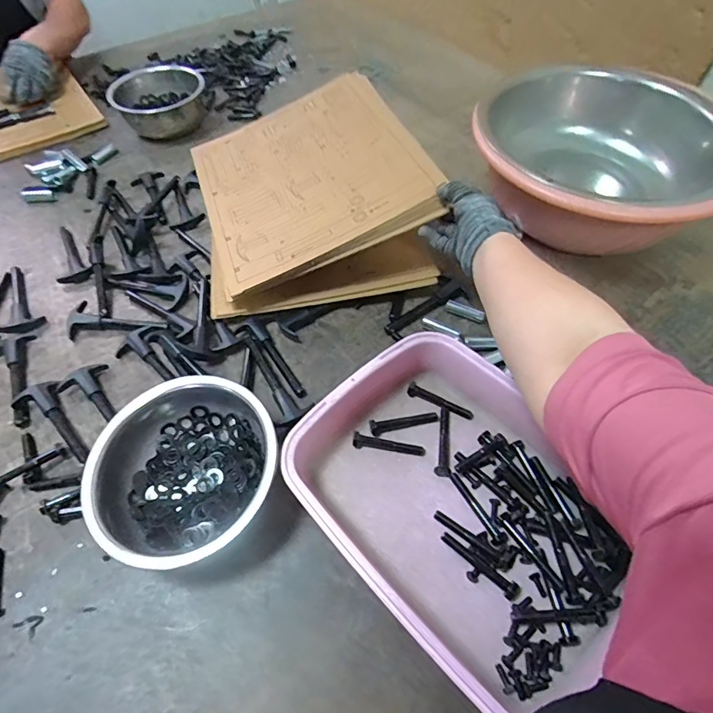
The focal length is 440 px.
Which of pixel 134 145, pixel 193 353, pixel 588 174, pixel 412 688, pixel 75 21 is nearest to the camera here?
pixel 412 688

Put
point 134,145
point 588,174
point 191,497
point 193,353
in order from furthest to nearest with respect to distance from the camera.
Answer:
point 134,145
point 588,174
point 193,353
point 191,497

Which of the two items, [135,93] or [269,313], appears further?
[135,93]

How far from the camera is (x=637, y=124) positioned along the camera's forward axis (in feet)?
2.244

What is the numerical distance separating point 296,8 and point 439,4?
39.8 centimetres

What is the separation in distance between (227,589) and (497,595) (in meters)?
0.244

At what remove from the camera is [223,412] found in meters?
0.472

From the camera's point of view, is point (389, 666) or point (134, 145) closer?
point (389, 666)

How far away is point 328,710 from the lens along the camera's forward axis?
35.1 centimetres

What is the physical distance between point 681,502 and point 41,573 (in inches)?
20.15

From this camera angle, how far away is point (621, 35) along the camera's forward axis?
0.835 meters

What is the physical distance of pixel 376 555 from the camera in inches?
16.24

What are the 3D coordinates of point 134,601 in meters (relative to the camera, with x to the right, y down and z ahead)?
(-0.203, 0.223, 0.398)

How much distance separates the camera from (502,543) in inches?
16.32

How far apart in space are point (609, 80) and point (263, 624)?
84.1 cm

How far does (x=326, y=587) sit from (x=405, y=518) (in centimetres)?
9.7

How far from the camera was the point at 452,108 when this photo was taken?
0.893m

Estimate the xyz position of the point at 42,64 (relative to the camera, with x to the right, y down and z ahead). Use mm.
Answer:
(-644, -599, 896)

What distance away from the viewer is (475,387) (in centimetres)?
47.6

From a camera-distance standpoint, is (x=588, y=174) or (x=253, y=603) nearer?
(x=253, y=603)

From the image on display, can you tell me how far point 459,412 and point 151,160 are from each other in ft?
2.404

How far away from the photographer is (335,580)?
1.323ft

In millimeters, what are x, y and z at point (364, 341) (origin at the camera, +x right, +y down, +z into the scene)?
(10, -19, 561)
